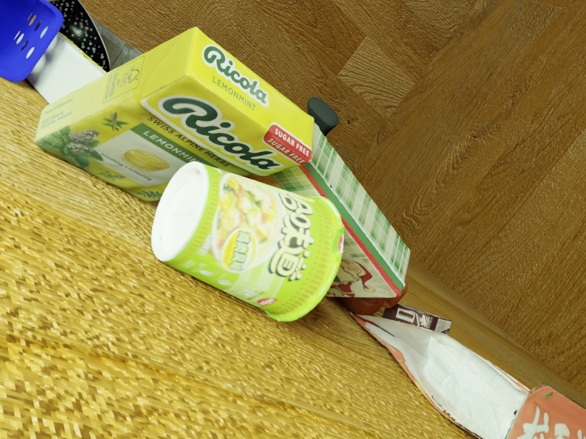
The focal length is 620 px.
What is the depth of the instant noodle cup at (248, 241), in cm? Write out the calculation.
Endpoints: (163, 191), (335, 276)
True span ≈ 13.5 cm
Span in pixels = sqrt((335 - 163)^2 + (276 - 191)^2) = 192 px
Distance from the camera = focal length * true span / span in pixels = 620 * 13.5 / 192 = 43.6 cm
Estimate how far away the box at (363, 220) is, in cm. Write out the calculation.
Endpoints: (293, 167), (387, 297)
True span ≈ 14.3 cm
Span in pixels = sqrt((387 - 293)^2 + (297 - 167)^2) = 160 px
Distance from the camera = focal length * true span / span in pixels = 620 * 14.3 / 160 = 55.4 cm
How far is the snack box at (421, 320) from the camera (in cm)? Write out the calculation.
Endpoints: (384, 309), (450, 326)
True span ≈ 8.6 cm
Span in pixels = sqrt((450 - 384)^2 + (326 - 309)^2) = 68 px
Distance from the camera = focal length * true span / span in pixels = 620 * 8.6 / 68 = 78.4 cm
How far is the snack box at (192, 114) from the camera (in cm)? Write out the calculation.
Endpoints: (35, 144), (276, 90)
True span ≈ 17.8 cm
Span in pixels = sqrt((276 - 35)^2 + (144 - 90)^2) = 247 px
Distance from the camera = focal length * true span / span in pixels = 620 * 17.8 / 247 = 44.7 cm
